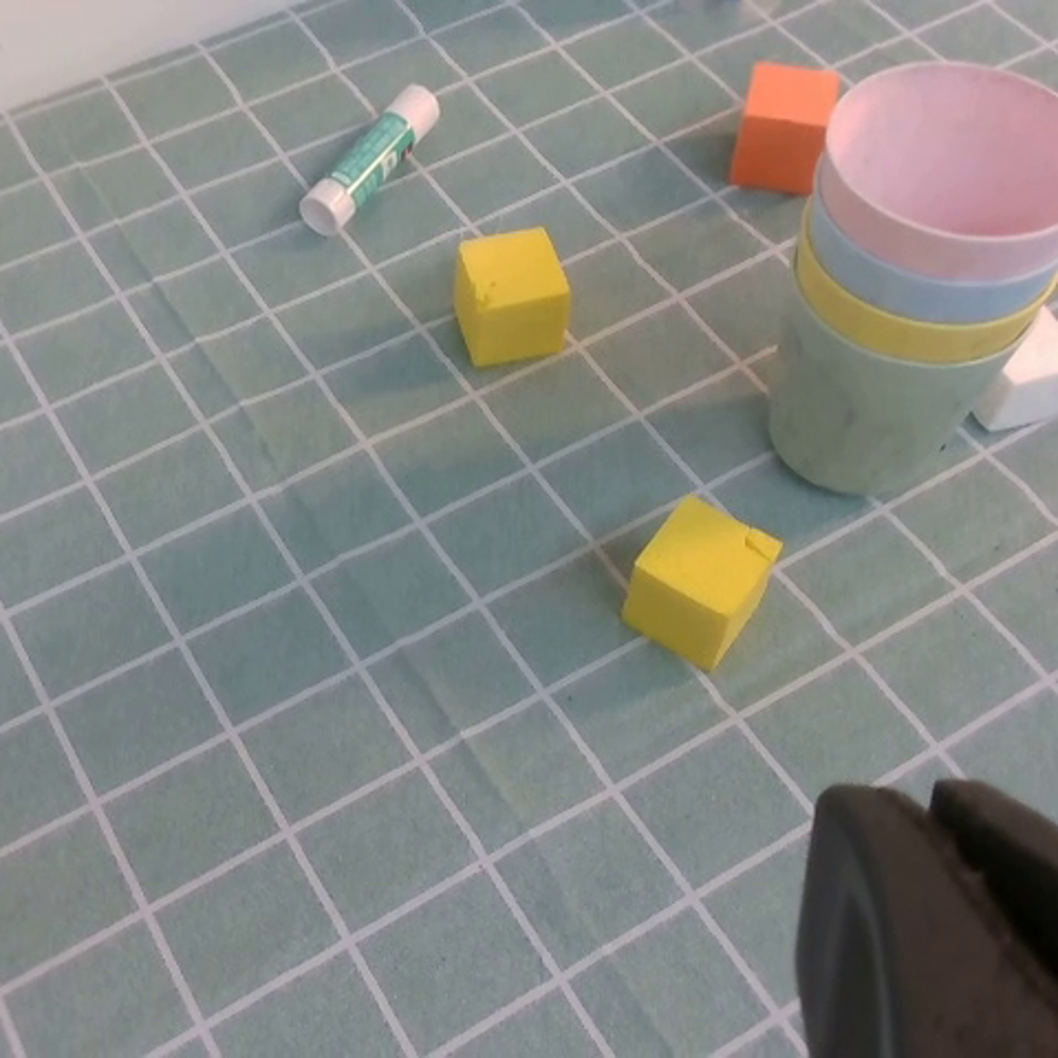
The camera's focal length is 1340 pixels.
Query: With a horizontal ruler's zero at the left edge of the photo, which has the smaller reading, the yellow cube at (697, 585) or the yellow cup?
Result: the yellow cube
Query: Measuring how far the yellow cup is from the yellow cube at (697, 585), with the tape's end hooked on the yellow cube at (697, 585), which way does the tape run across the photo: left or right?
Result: right
